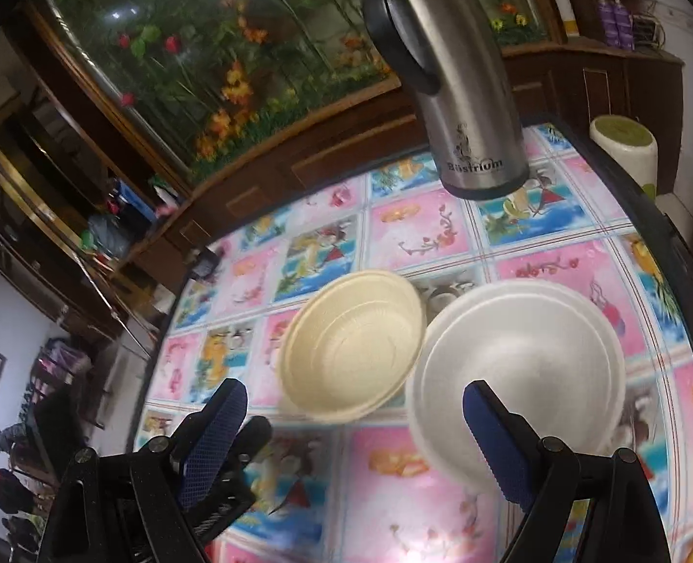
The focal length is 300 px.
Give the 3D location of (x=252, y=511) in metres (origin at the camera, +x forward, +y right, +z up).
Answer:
(0.231, -0.100, -0.236)

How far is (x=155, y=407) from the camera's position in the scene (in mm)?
420

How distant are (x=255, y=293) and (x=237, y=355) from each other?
10.6 cm

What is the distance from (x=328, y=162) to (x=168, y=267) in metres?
1.103

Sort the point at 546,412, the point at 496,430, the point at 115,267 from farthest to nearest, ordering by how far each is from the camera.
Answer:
the point at 115,267 > the point at 546,412 > the point at 496,430

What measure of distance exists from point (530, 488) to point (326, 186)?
21.36 inches

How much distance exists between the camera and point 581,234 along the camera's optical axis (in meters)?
0.237

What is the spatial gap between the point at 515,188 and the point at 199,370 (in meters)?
0.510

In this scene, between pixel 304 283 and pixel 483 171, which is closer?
pixel 483 171

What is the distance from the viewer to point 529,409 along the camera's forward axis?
18.1 cm

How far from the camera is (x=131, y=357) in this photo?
2.427 meters

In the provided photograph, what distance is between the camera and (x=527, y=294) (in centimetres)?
19.1

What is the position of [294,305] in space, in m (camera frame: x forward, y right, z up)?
(0.385, -0.068, -0.031)

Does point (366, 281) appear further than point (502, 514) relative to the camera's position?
Yes

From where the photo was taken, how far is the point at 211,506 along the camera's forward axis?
104 mm

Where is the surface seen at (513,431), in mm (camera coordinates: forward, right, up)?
(72, 50, -45)

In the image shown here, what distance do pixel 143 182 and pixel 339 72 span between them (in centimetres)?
115.6

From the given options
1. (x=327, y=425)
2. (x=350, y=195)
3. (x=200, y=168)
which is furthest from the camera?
(x=200, y=168)

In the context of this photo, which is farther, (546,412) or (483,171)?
(483,171)

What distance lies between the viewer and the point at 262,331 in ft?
1.265

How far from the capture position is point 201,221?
1.441 meters

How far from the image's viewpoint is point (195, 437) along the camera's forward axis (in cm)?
7.3

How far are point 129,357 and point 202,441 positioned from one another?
3349mm
